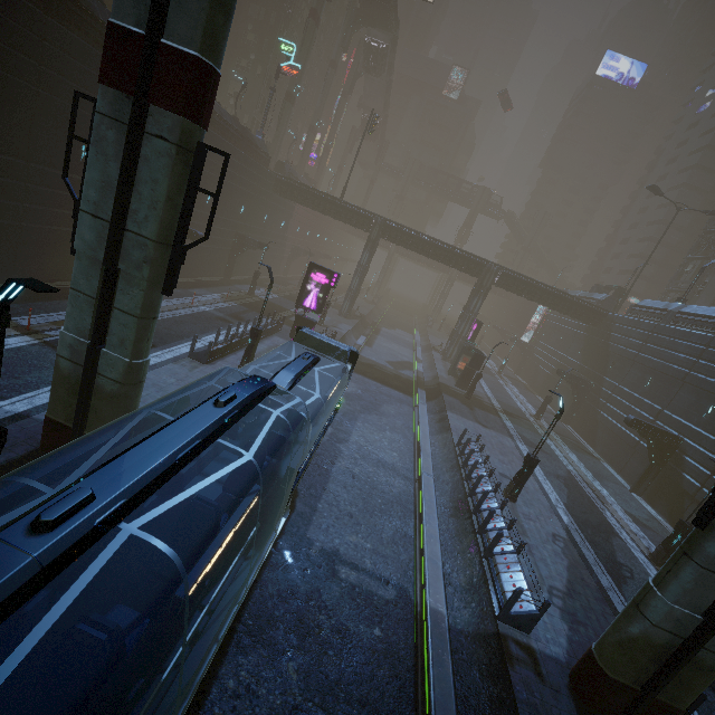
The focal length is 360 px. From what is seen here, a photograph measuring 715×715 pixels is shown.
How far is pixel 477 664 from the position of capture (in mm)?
9664

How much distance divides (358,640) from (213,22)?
47.0 ft

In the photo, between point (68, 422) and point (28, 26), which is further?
point (28, 26)

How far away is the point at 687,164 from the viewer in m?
59.9

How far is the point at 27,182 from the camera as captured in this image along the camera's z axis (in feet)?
55.9

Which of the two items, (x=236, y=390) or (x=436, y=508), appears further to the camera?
(x=436, y=508)

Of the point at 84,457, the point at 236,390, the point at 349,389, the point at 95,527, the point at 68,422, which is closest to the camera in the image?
the point at 95,527

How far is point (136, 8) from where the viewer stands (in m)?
6.78

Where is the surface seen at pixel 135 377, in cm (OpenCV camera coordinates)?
(-551, 49, 888)

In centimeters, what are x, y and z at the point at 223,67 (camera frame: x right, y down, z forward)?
(-1711, -3715, 4581)

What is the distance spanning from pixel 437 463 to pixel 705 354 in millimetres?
21160

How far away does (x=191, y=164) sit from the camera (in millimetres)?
7641

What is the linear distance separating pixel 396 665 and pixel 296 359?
27.9 feet

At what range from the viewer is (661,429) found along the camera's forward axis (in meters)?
23.7

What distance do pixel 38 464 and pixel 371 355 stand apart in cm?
2880

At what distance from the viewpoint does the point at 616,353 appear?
1344 inches

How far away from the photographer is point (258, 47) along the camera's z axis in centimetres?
4594

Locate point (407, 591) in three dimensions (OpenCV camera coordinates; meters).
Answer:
(1.60, 7.52, 11.49)

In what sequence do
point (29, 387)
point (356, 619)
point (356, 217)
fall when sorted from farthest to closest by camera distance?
1. point (356, 217)
2. point (29, 387)
3. point (356, 619)

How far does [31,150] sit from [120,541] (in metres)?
21.8

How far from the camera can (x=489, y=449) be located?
879 inches

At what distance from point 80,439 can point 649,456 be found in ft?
103

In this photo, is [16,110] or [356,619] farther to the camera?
[16,110]
